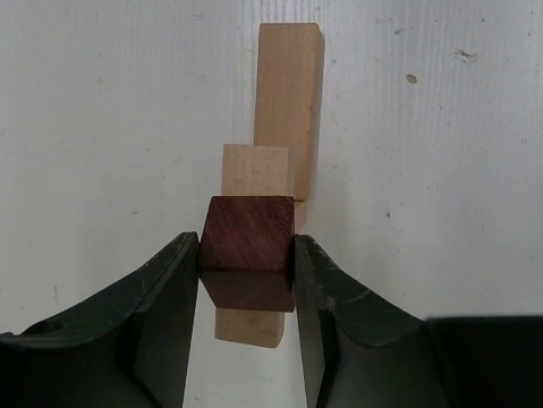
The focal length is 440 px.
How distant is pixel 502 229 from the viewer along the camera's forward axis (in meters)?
0.23

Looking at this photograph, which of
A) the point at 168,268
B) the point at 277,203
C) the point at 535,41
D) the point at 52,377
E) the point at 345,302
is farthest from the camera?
the point at 535,41

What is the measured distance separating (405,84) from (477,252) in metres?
0.09

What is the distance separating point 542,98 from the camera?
0.21m

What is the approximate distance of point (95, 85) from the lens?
26.1 cm

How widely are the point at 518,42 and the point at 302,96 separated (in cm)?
10.6

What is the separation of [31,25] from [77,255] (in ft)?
0.48

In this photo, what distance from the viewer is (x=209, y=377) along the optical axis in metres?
0.27

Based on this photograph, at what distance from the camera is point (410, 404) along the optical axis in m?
0.04

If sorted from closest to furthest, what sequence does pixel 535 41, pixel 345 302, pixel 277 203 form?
pixel 345 302 < pixel 277 203 < pixel 535 41

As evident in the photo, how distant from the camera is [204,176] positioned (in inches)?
10.02

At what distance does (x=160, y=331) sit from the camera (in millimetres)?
95

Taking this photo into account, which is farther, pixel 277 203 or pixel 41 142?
pixel 41 142

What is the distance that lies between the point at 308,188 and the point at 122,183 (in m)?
0.11

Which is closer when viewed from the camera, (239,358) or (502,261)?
(502,261)

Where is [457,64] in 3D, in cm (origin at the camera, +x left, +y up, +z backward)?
(-9.2, 6.9, -21.9)

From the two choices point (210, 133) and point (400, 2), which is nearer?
point (400, 2)

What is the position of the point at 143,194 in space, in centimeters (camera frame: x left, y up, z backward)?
(7.7, 0.6, -26.4)

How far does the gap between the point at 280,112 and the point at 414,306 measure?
125 millimetres

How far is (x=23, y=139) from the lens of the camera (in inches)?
10.89

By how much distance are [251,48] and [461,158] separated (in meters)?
0.12

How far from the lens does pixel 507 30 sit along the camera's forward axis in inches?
8.35

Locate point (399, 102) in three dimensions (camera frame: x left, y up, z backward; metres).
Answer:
(-0.065, 0.052, -0.227)
